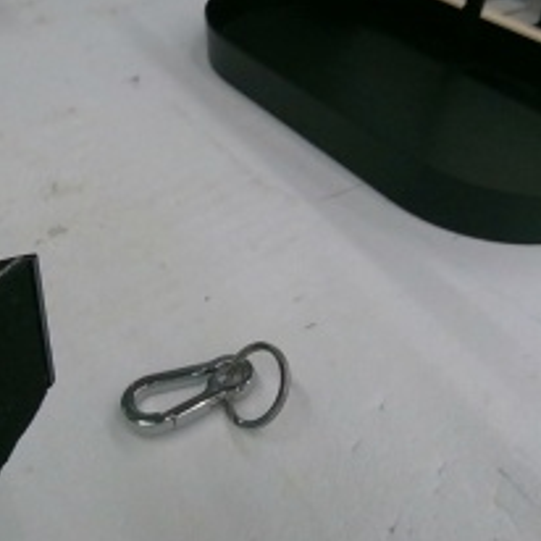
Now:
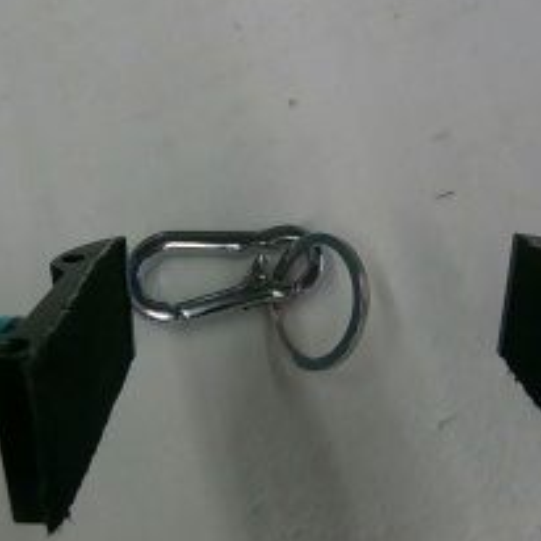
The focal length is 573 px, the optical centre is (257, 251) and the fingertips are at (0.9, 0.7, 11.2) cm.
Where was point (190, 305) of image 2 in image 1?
[173, 412]
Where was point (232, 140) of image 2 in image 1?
[174, 323]
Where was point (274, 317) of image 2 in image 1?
[227, 410]
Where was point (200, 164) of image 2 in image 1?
[158, 337]
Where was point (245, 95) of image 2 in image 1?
[177, 299]
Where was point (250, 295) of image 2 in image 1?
[210, 396]
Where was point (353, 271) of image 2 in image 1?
[277, 356]
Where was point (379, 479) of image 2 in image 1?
[328, 493]
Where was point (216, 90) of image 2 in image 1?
[158, 298]
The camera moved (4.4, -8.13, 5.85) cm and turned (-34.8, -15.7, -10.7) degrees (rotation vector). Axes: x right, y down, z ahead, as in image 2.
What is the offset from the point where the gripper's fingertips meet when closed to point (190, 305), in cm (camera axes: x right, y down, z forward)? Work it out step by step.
Match in image 1: (173, 412)
Lens distortion: small
With the camera's turn undone = (173, 412) rotated by (34.8, 15.7, 10.7) degrees = (340, 49)
Shift in y = 49 − 305 = -256 px
Pixels from centre = 49 − 251 = -202 px
Depth = (focal length × move down − pixels from centre × move ahead) ÷ shift = (573 × (-8.13) − (-202) × 5.85) ÷ (-256) = (-4658.49 − (-1181.7)) ÷ (-256) = -3476.79 ÷ (-256) = 13.6 cm
Right of the camera = (x − centre x) × depth ÷ focal length = (190 − 257) × 13.6 ÷ 573 = -1.6 cm
Down from the camera = (y − centre y) × depth ÷ focal length = (305 − 251) × 13.6 ÷ 573 = 1.3 cm
Offset = (right, down, depth) − fingertips = (-1.6, 1.3, 13.6) − (0.9, 0.7, 11.2) = (-2.5, 0.6, 2.4) cm
Between the fingers? no
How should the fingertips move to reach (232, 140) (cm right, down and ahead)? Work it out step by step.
Match in image 1: (174, 323)
Lens distortion: small
With the camera's turn undone = (174, 323) rotated by (34.8, 15.7, 10.7) degrees = (359, -52)
Shift in y = -52 − 140 = -192 px
Pixels from centre = -52 − 251 = -303 px
Depth = (focal length × move down − pixels from centre × move ahead) ÷ shift = (573 × (-8.13) − (-303) × 5.85) ÷ (-192) = (-4658.49 − (-1772.55)) ÷ (-192) = -2885.94 ÷ (-192) = 15.0 cm
Right of the camera = (x − centre x) × depth ÷ focal length = (232 − 257) × 15.0 ÷ 573 = -0.7 cm
Down from the camera = (y − centre y) × depth ÷ focal length = (140 − 251) × 15.0 ÷ 573 = -2.9 cm
Offset = (right, down, depth) − fingertips = (-0.7, -2.9, 15.0) − (0.9, 0.7, 11.2) = (-1.6, -3.6, 3.8) cm
Between the fingers? no
